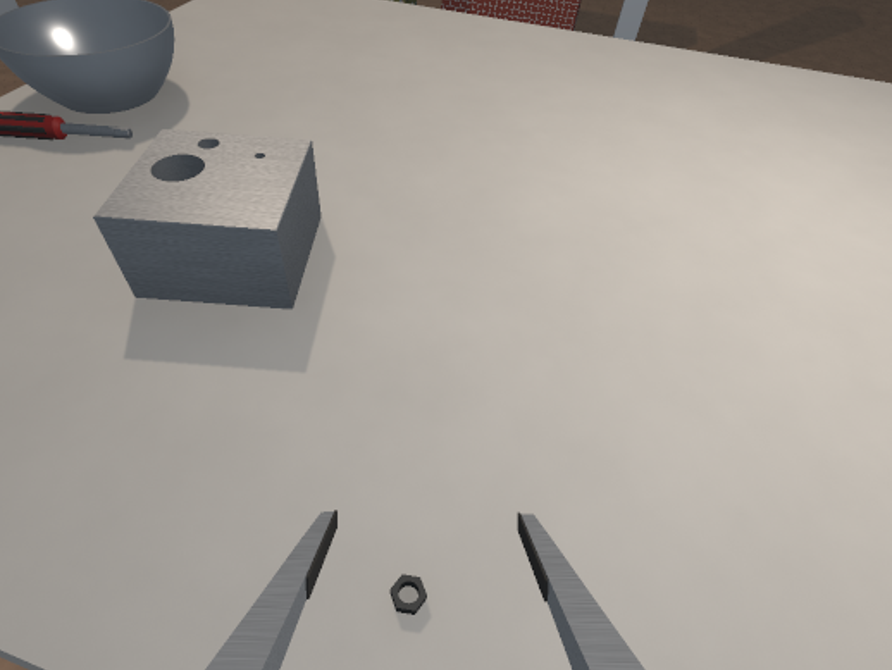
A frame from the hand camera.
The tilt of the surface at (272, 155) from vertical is 89 degrees.
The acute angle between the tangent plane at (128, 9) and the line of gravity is 10 degrees.
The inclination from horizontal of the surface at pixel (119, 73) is 72 degrees.
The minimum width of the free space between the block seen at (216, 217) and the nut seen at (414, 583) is 17.0 centimeters.
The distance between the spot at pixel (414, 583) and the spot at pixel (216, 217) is 20.5 centimeters.
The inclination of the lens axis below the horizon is 47 degrees.
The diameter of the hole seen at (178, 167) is 3.0 centimeters.
